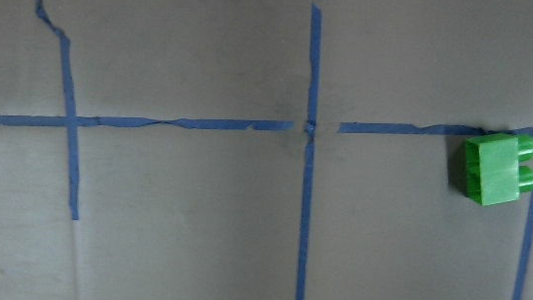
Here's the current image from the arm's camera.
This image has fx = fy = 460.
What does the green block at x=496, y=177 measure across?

60 millimeters

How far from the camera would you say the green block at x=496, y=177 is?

436 millimeters

